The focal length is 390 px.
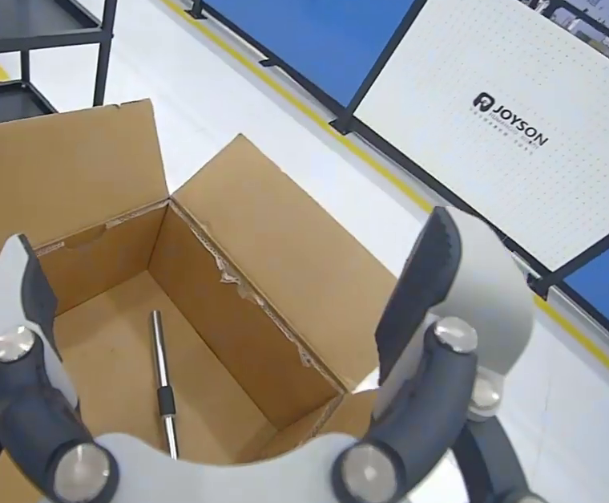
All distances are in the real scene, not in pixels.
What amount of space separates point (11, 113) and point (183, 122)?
0.941 metres

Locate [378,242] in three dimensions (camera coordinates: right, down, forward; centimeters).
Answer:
(32.2, -2.3, 185.7)

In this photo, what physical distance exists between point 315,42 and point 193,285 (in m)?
2.150

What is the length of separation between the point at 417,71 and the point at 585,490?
1.892 metres

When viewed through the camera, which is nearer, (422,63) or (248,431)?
(248,431)

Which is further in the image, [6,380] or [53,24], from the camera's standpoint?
[53,24]

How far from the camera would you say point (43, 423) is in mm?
64

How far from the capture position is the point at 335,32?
213.9cm

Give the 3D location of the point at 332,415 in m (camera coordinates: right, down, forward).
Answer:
(0.023, 0.157, 0.403)

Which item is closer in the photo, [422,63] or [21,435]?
[21,435]

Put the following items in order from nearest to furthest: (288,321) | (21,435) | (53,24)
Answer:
(21,435) < (288,321) < (53,24)

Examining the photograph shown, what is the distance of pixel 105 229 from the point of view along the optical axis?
1.286ft

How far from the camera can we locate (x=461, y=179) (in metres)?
2.237

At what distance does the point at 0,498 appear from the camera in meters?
0.226

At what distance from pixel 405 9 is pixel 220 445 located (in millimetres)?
2159

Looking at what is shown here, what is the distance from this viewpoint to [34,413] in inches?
2.56

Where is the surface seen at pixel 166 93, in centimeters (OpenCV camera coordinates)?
(-69.5, -76.1, 179.7)

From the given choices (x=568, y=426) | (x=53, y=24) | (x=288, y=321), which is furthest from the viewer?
(x=568, y=426)

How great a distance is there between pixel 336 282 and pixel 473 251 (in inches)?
13.40

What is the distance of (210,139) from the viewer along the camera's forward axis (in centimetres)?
175.2

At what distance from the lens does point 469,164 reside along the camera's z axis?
2.183 metres

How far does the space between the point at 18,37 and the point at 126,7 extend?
2011 millimetres

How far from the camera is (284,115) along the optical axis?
7.124 feet
